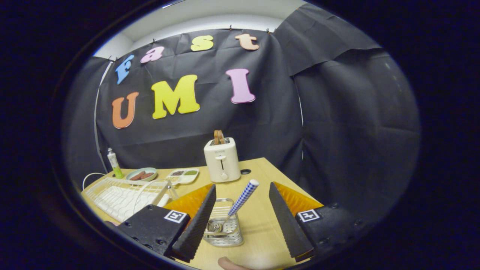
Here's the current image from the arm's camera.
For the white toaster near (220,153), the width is 0.118m.
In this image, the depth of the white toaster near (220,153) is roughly 0.417m.
